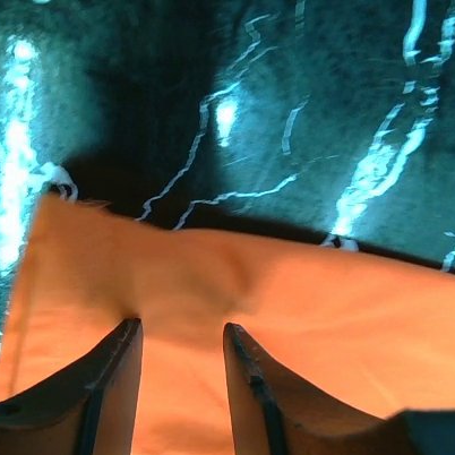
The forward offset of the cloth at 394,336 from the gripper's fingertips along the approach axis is 13mm.
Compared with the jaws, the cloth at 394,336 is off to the right.
